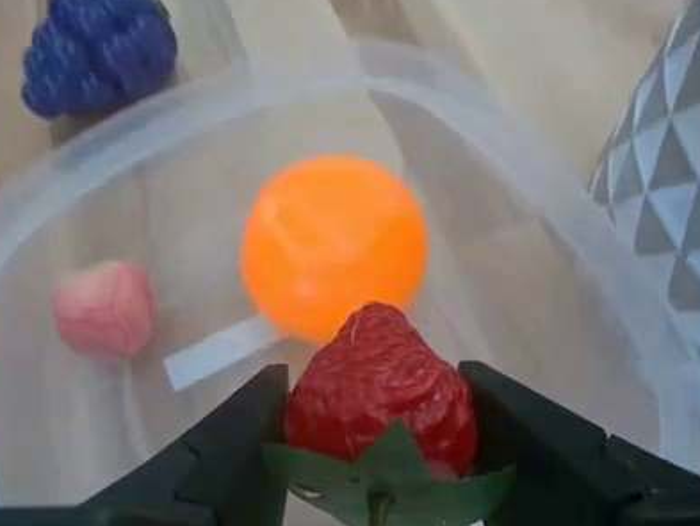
Question: For an observer opposite the camera and looking at it, does the orange ball at x=335, y=243 appear to the left of the pink ball at x=100, y=302?
(a) no
(b) yes
Answer: b

Question: From the camera's viewpoint, should the red strawberry at x=374, y=380 be moved right or left to close the sideways gap to the pink ball at x=100, y=302?
(a) left
(b) right
Answer: a

Question: If the picture loses rows of pixels from its top, does the red strawberry at x=374, y=380 outlast the orange ball at x=335, y=243?
(a) no
(b) yes
Answer: b

Question: For an observer way out past the red strawberry at x=374, y=380 and the pink ball at x=100, y=302, facing the camera, which would be the foreground object, the pink ball at x=100, y=302 or the red strawberry at x=374, y=380?
(a) the red strawberry
(b) the pink ball
Answer: b

